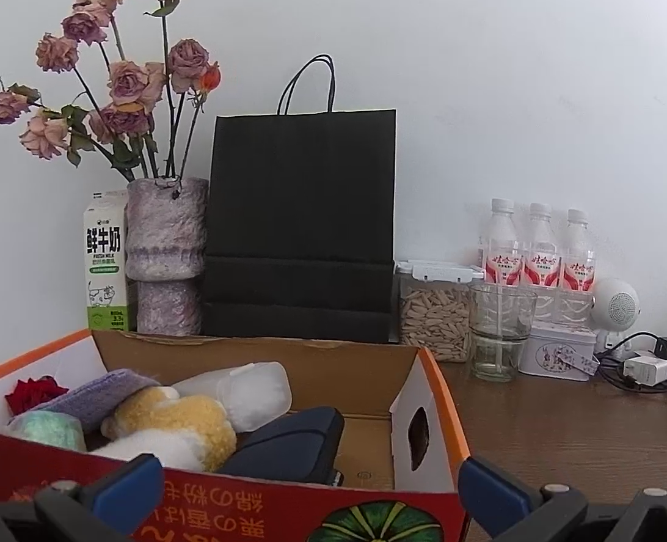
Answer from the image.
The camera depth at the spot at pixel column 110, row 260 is 655 millimetres.
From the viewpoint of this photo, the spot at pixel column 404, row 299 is 587 millimetres away.
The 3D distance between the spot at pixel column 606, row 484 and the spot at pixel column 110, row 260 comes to 701 millimetres.
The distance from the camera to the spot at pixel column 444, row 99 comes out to 659 millimetres.
